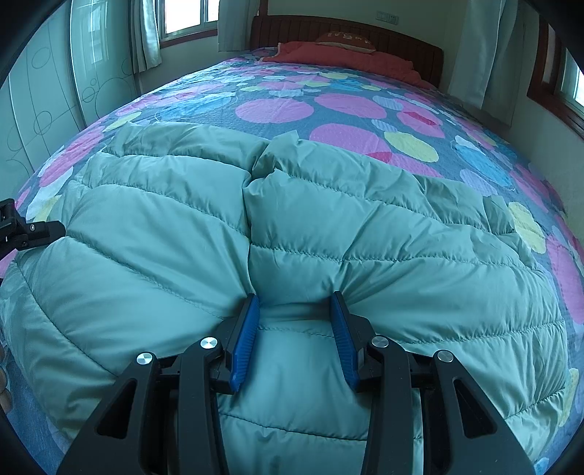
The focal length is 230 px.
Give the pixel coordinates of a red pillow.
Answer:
[350,54]

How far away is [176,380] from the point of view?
59mm

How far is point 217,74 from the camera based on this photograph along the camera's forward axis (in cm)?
64.6

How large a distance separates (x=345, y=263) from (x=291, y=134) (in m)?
0.109

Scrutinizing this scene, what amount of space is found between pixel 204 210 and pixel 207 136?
85 millimetres

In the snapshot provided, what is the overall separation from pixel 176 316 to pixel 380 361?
0.293ft

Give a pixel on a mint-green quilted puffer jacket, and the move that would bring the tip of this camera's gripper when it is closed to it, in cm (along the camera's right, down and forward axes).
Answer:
[328,226], offset (1.7, -4.7, -0.4)

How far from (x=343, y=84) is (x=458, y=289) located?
0.659 m

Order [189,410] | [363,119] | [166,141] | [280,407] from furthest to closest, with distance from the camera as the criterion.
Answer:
[363,119], [166,141], [280,407], [189,410]

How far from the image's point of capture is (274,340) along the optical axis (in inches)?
4.14

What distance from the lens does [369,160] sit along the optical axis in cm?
16.2

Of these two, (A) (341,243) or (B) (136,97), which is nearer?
(A) (341,243)

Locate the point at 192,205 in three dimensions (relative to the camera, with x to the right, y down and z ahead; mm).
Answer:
(-59, -23, 117)

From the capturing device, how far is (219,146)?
0.503 feet

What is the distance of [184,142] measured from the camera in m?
0.157

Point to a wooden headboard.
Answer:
(401, 40)

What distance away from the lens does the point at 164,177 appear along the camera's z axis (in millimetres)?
122

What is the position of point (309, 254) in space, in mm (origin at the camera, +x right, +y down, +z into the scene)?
(7, 5, 120)

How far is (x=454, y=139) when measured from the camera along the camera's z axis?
1.188ft
